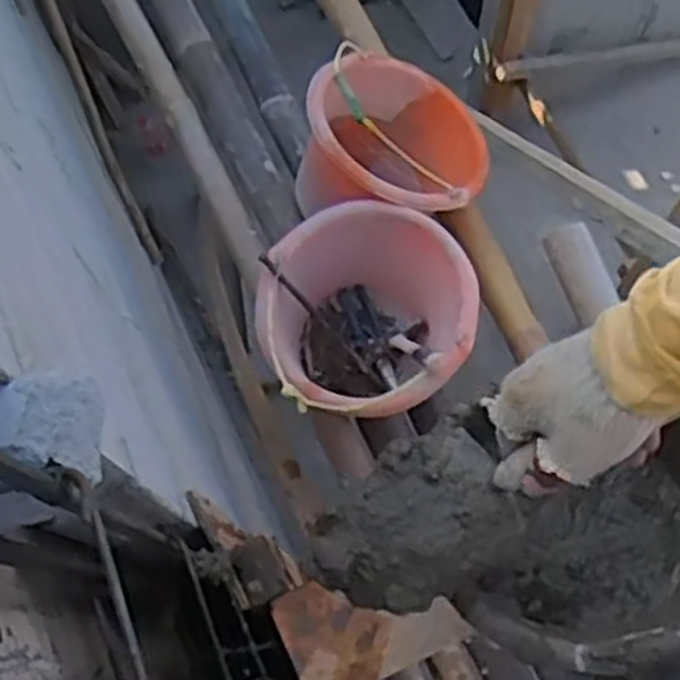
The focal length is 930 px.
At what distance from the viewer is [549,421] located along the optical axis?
1.732 ft

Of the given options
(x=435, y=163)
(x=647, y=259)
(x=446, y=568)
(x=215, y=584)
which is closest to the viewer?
(x=446, y=568)

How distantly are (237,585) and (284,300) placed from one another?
17.44 inches

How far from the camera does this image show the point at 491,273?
1.358 m

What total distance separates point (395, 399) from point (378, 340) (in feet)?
0.678

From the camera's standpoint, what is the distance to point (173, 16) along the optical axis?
62.51 inches

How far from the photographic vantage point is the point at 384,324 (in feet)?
4.507

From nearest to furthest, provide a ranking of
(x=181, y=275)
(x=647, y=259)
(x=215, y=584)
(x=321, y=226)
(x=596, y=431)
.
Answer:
(x=596, y=431) → (x=215, y=584) → (x=321, y=226) → (x=647, y=259) → (x=181, y=275)

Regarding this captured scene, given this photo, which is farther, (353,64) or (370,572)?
(353,64)

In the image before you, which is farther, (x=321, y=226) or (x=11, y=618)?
(x=321, y=226)

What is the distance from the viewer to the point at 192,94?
1521 millimetres

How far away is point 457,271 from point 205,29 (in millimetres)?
679

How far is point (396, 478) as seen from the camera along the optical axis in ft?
2.177

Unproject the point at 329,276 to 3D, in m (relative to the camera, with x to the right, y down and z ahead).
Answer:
(-0.015, -0.093, 1.361)

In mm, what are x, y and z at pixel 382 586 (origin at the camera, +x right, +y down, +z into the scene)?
(30, 172, 654)

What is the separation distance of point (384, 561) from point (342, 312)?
2.410 feet

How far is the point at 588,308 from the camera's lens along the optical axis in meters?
1.423

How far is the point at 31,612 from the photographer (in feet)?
1.829

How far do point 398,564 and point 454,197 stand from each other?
0.736 meters

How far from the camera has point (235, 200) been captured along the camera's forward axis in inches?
56.92

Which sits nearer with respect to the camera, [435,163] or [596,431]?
[596,431]

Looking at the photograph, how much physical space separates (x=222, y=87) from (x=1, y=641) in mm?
1169

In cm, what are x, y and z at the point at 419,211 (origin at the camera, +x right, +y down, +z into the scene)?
(10.7, -17.3, 124.6)
